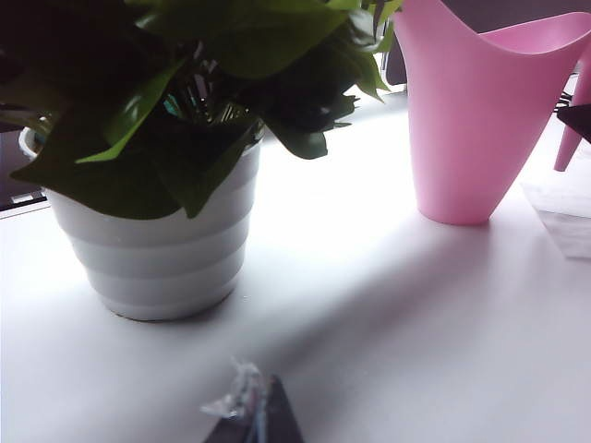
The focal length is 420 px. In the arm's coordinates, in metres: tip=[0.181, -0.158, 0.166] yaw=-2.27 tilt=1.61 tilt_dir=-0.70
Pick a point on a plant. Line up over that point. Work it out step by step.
Plant: pixel (146, 96)
Going straight down, the gripper lands: below the image
Error right in the image ≈ -0.047 m
Error up in the image ≈ 0.085 m
Image right, in the arm's axes = (cos(yaw), sin(yaw)) = (cos(-2.27), sin(-2.27)) = (-0.644, -0.765)
Image up, in the arm's axes = (-sin(yaw), cos(yaw)) = (0.765, -0.644)
Move = error right * image right + error up * image up = -0.047 * (-0.644, -0.765) + 0.085 * (0.765, -0.644) = (0.095, -0.019) m
Goal = tip + move = (0.181, -0.158) + (0.095, -0.019) = (0.276, -0.177) m
Length of the move = sqrt(0.095^2 + (-0.019)^2) = 0.097 m
Lined up already (within 0.02 m)? 0.097 >= 0.02, so no
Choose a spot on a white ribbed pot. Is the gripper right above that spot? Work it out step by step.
White ribbed pot: pixel (167, 268)
Going straight down, the gripper lands: below the image
Error right in the image ≈ -0.085 m
Error up in the image ≈ 0.171 m
Image right, in the arm's axes = (cos(yaw), sin(yaw)) = (cos(-2.27), sin(-2.27)) = (-0.644, -0.765)
Image up, in the arm's axes = (-sin(yaw), cos(yaw)) = (0.765, -0.644)
Move = error right * image right + error up * image up = -0.085 * (-0.644, -0.765) + 0.171 * (0.765, -0.644) = (0.186, -0.045) m
Goal = tip + move = (0.181, -0.158) + (0.186, -0.045) = (0.367, -0.203) m
Length of the move = sqrt(0.186^2 + (-0.045)^2) = 0.191 m
Lined up (within 0.02 m)? 0.191 >= 0.02, so no
